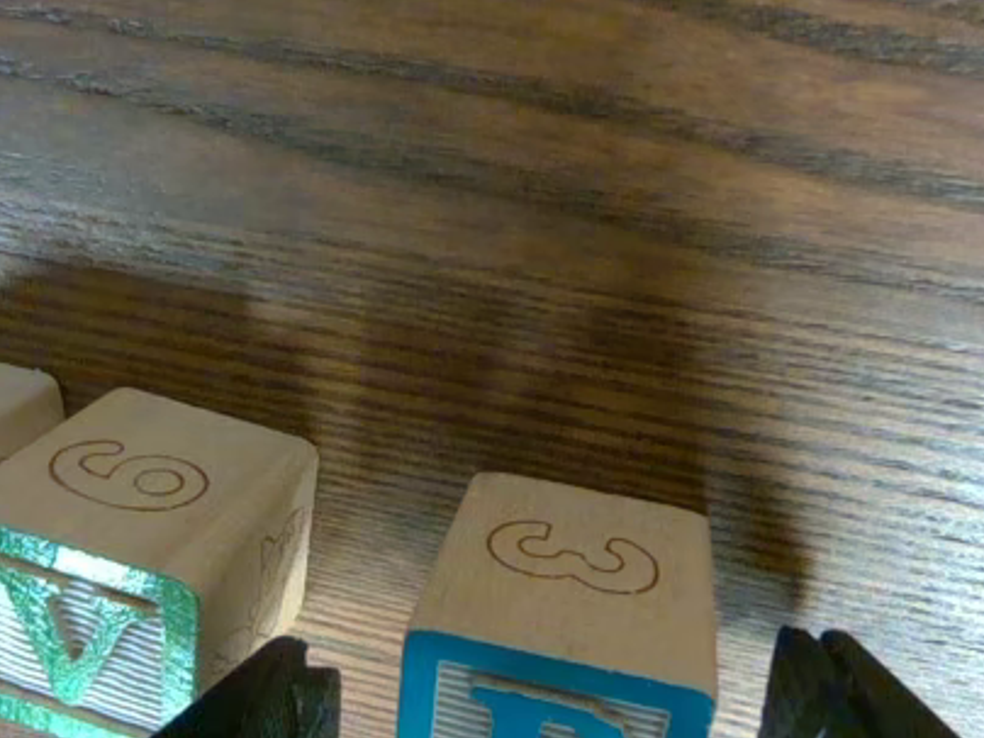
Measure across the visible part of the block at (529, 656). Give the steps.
Physical size ≈ 2.9 cm
Opposite edges: (405, 649), (714, 668)
Size in the image = √((714 - 405)² + (668 - 649)²) = 310 px
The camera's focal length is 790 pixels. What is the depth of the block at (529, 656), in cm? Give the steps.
Depth = focal length · physical size / size in the image = 790 · 2.9 / 310 = 7.4 cm
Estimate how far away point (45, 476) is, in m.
0.087
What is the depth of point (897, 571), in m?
0.096
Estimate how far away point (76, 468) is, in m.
0.089
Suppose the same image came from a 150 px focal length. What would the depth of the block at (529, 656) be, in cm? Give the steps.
Depth = focal length · physical size / size in the image = 150 · 2.9 / 310 = 1.4 cm
